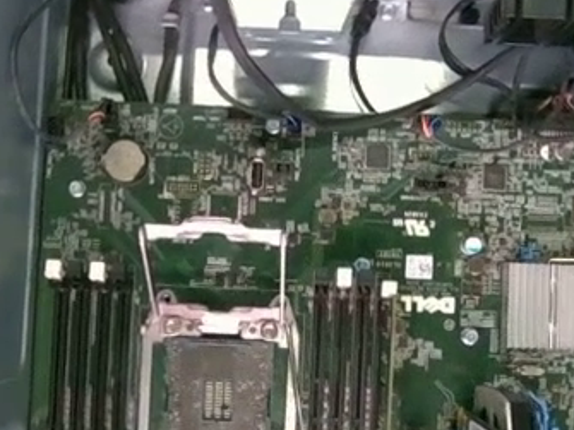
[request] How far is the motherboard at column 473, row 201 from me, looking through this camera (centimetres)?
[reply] ~33.4 cm.
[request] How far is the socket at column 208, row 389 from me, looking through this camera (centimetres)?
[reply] ~32.3 cm.
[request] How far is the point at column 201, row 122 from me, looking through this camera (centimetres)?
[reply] ~33.9 cm.
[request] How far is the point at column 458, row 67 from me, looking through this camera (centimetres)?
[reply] ~32.5 cm.
